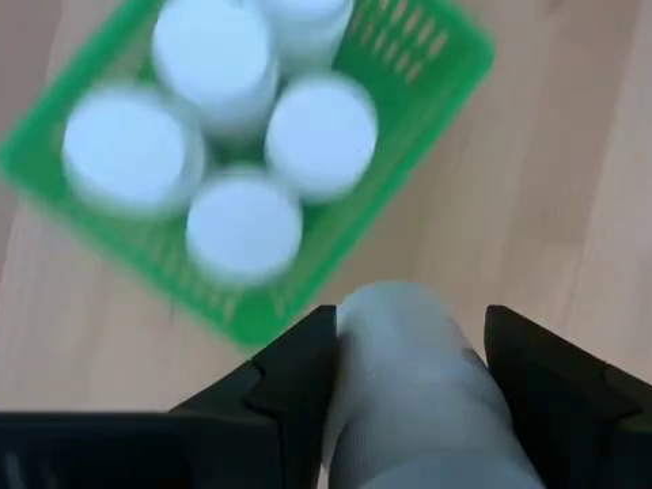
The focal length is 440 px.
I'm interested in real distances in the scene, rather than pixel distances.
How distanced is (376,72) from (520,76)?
0.082m

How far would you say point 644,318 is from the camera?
24.2 cm

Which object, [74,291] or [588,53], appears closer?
[74,291]

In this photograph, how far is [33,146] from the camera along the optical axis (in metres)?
0.155

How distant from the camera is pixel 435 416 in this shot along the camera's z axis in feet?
0.208

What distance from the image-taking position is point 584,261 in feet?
0.775

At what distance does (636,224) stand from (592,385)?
0.228 meters

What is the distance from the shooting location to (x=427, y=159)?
0.224 m

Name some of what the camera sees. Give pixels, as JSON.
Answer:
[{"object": "basket", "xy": [442, 61]}]

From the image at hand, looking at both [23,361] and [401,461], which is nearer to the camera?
[401,461]

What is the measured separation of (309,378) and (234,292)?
0.091 m

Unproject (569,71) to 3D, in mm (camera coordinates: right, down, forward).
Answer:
(134, -95, 232)

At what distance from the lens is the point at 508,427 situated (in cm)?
7.1

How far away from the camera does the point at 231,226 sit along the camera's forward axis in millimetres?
143

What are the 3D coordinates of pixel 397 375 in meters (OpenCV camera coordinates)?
(0.012, 0.022, 0.073)

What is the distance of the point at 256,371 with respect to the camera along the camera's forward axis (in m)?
0.073

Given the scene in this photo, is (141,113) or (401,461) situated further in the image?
(141,113)

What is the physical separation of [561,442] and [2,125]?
24.0cm
